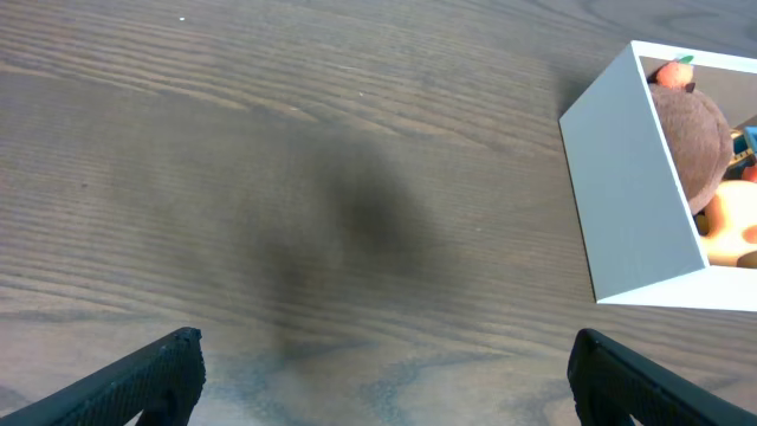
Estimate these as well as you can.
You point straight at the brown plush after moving 228 millimeters to the right and 11 millimeters up.
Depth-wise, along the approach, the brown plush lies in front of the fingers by 210 millimeters.
